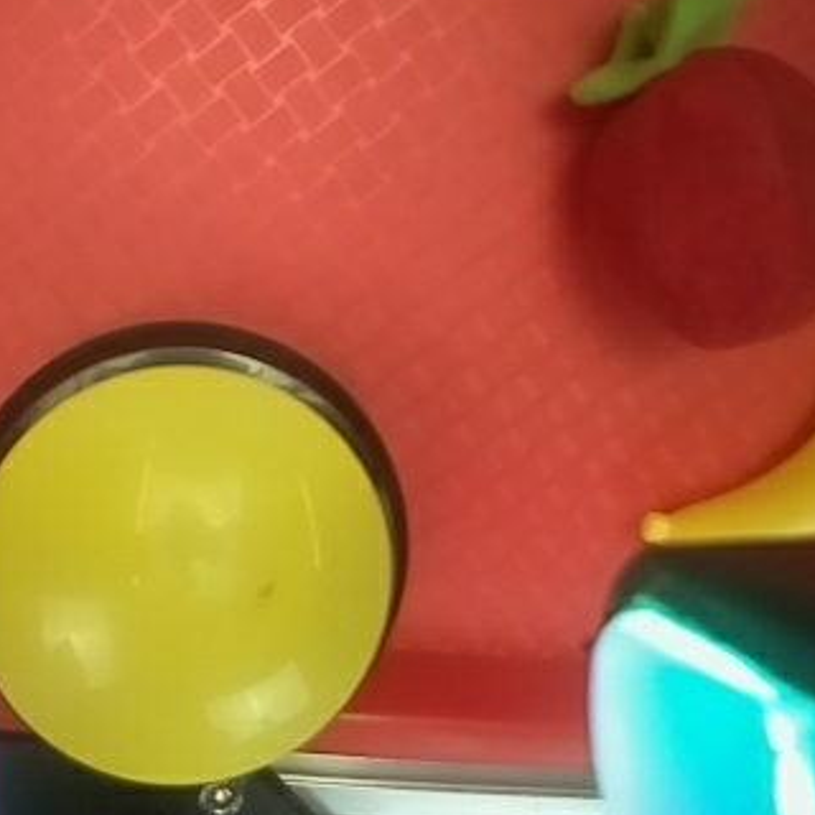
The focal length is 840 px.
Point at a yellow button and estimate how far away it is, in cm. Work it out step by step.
Pixel: (182, 546)
Edges: (29, 724), (330, 423)
Apparent size = √((330 - 29)² + (724 - 423)²) = 426 px
True size ≈ 7.1 cm
Distance from the camera = focal length · true size / apparent size = 840 · 7.1 / 426 = 14.0 cm
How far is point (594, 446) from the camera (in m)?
0.18
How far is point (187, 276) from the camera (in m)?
0.17
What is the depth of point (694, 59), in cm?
14.1
